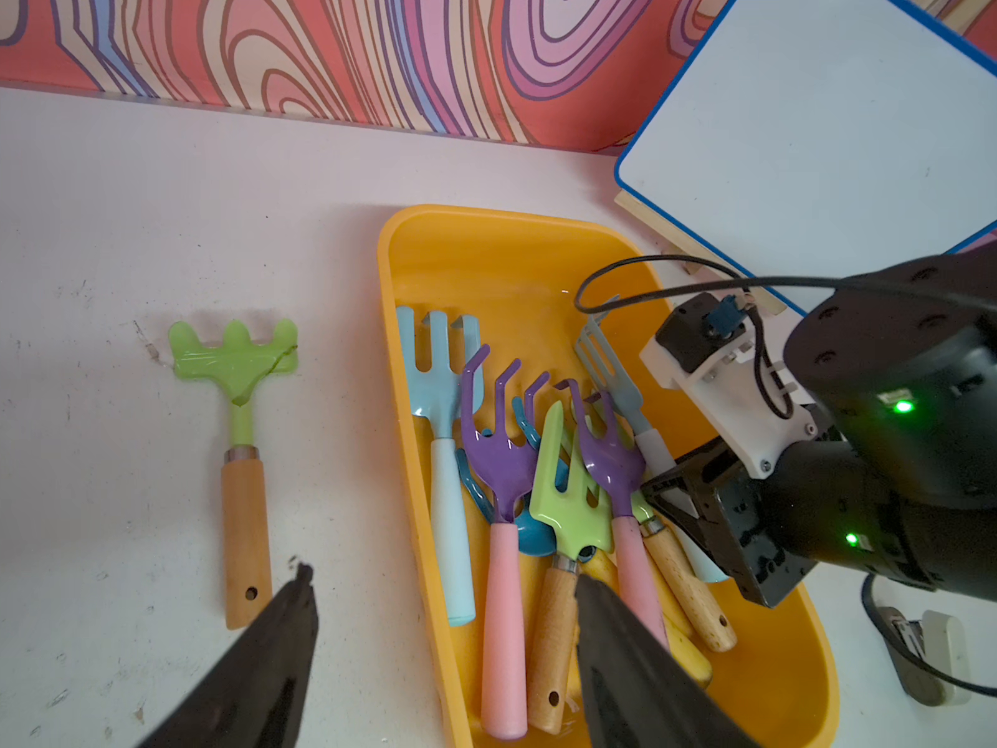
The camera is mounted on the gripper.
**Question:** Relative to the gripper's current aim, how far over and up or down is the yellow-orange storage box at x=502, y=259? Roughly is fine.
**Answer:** right: 5 cm; up: 0 cm

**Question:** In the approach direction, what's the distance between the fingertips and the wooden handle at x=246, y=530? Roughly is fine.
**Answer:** 10 cm

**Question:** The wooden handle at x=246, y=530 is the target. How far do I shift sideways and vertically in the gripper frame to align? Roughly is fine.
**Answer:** left: 10 cm; down: 9 cm

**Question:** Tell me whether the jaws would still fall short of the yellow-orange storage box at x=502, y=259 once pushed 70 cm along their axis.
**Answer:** no

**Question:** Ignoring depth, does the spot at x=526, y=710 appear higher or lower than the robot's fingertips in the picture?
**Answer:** lower

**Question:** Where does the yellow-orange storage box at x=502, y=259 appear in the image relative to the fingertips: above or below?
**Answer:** above

